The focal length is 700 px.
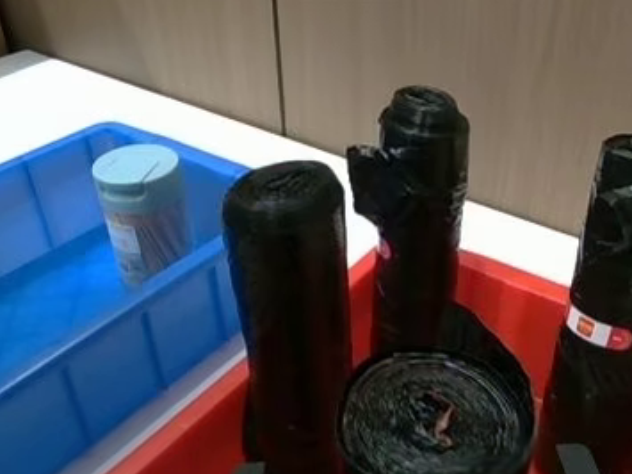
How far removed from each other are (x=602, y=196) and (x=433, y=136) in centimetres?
7.6

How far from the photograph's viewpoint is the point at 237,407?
0.293 meters

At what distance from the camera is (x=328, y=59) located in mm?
570

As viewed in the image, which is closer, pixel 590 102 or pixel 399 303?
pixel 399 303

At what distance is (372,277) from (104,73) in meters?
0.520

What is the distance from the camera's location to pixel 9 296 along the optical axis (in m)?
0.457

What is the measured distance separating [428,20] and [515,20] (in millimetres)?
68

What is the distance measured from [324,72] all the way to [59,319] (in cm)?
28.3

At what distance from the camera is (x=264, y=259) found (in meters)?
0.233

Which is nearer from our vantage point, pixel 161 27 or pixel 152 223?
pixel 152 223

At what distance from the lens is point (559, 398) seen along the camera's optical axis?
0.296 m

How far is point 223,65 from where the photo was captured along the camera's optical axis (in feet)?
2.133

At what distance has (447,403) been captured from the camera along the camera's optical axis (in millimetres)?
156

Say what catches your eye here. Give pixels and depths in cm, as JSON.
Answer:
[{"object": "tall black packs", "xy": [296, 335], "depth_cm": 24.7}]

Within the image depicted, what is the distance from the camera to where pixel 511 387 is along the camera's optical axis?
0.518ft

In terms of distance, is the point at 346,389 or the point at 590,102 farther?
the point at 590,102

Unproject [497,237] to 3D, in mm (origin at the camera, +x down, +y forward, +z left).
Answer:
(1, 504, -133)

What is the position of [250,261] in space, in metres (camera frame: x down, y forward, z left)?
(0.008, 0.236, 0.021)
